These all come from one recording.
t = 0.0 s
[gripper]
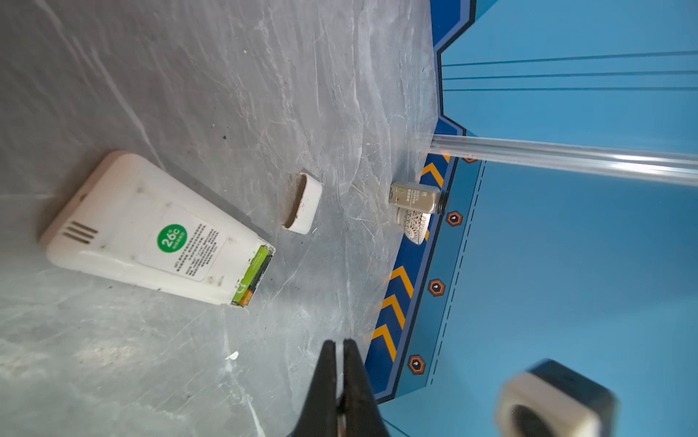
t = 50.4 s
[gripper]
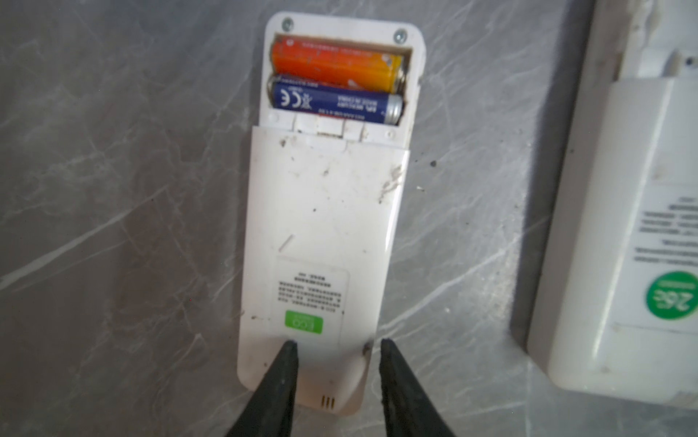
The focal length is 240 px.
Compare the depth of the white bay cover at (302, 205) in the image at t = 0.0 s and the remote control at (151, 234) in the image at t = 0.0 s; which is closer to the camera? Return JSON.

{"answer": "remote control"}

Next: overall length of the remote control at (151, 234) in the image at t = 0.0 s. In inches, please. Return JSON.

{"answer_in": 4.7}

